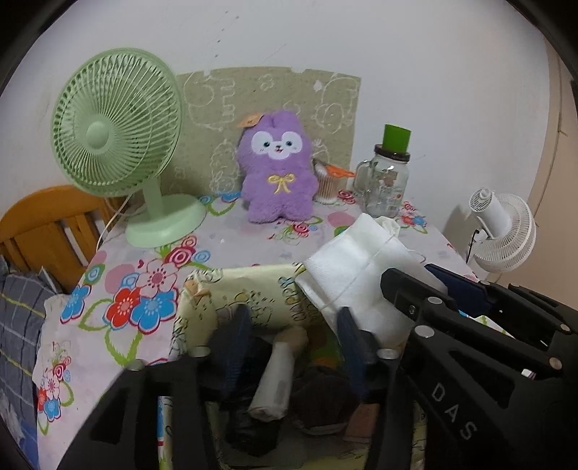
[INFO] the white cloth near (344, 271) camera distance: 5.4 inches
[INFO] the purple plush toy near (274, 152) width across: 4.6 inches
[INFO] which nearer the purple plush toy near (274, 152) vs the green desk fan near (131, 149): the green desk fan
